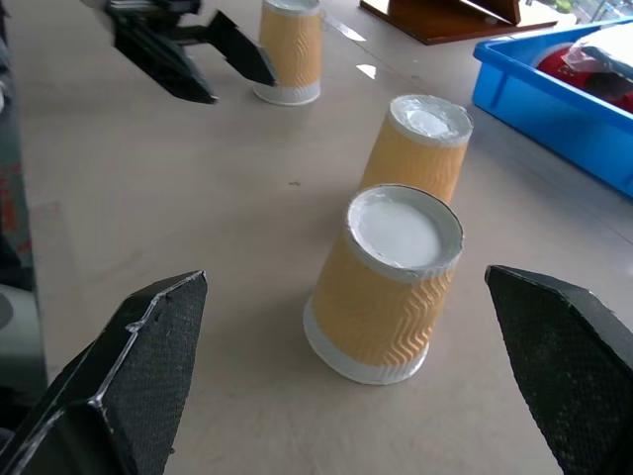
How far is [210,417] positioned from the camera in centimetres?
18.6

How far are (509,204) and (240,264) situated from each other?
0.747 ft

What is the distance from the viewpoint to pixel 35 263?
237 mm

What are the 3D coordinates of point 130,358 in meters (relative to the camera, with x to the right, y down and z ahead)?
(-0.029, 0.019, 0.062)

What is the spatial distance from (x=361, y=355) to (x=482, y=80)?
34.6 centimetres

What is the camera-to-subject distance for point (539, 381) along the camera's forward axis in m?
0.079

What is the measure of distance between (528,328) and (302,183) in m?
0.243

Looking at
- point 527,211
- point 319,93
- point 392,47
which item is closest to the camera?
point 527,211

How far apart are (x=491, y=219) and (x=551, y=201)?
0.070m

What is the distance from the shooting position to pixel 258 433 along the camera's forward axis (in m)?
0.183

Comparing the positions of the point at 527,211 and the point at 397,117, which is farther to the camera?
the point at 527,211

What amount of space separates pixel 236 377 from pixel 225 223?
0.370ft

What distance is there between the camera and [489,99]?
1.348 ft

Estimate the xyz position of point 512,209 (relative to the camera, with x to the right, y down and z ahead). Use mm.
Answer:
(165, -24, 318)

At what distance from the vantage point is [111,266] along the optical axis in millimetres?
240

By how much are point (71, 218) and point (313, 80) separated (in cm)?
24.9

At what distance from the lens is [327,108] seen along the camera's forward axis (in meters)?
0.393

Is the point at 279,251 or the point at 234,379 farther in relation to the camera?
the point at 279,251

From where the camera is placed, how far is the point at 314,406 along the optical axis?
19.4cm

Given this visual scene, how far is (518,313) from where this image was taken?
0.284ft

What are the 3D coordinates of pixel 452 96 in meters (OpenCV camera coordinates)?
(0.160, -0.162, 0.439)

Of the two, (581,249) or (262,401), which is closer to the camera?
(262,401)

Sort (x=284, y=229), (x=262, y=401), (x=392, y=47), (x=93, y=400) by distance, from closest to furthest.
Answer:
(x=93, y=400), (x=262, y=401), (x=284, y=229), (x=392, y=47)
